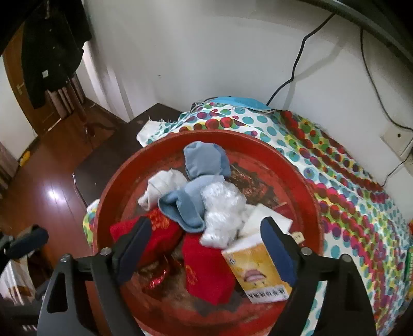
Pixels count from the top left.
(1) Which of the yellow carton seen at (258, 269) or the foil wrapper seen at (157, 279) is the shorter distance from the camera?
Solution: yellow carton
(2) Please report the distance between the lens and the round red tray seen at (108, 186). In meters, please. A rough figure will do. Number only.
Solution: 0.21
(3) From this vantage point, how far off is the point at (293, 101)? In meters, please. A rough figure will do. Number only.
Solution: 0.31
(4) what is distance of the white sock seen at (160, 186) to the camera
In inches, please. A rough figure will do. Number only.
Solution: 8
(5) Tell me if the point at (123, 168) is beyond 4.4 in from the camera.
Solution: yep
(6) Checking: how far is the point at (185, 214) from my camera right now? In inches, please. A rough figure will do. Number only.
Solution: 7
